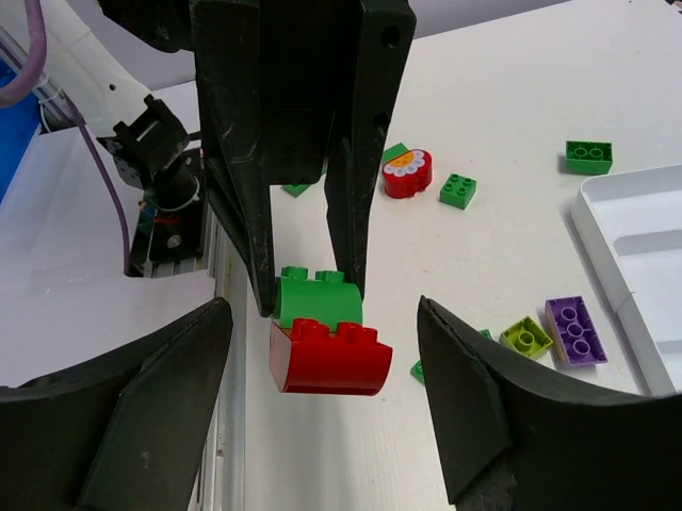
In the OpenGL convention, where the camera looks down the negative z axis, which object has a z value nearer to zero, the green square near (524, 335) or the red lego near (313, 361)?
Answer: The red lego
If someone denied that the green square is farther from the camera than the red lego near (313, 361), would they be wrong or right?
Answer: Wrong
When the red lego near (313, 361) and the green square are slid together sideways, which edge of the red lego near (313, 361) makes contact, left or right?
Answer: Right
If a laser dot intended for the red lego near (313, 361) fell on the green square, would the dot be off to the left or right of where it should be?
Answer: Right
